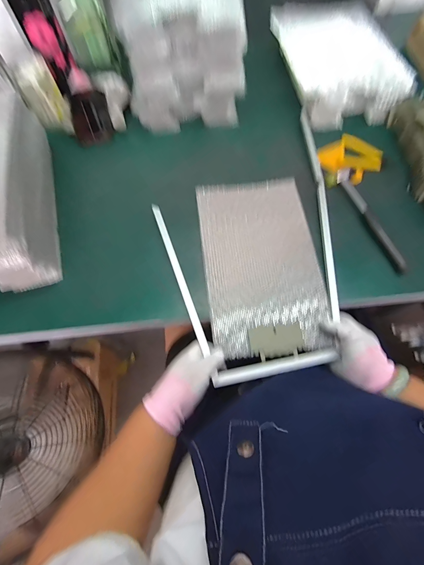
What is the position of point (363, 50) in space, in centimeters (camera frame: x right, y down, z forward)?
(34.9, -53.8, 62.0)

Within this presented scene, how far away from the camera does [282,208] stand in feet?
1.683

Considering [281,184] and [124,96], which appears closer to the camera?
[281,184]

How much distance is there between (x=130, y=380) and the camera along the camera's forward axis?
42.58 inches

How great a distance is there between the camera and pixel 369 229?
1.643 feet

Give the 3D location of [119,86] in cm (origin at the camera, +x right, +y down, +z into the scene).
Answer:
(-21.5, -45.6, 62.5)

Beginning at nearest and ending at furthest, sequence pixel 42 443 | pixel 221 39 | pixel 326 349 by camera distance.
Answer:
pixel 326 349 < pixel 221 39 < pixel 42 443

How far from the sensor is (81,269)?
0.502 meters

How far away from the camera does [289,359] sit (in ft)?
1.364

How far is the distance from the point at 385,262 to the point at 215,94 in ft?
1.549

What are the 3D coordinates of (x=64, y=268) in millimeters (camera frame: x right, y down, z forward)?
(-269, -26, 489)

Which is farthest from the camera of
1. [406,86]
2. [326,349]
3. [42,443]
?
[42,443]

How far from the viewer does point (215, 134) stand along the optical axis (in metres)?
0.625

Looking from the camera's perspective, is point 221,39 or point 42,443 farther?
point 42,443

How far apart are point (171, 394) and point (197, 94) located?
1.940 feet

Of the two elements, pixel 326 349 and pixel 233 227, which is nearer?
pixel 326 349

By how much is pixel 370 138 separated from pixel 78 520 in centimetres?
82.3

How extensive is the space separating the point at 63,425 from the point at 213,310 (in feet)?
1.834

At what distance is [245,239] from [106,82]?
19.64 inches

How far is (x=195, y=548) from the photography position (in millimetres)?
180

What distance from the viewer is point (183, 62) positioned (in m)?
0.523

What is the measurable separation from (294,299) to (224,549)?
14.01 inches

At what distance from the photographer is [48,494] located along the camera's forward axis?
63.2 centimetres
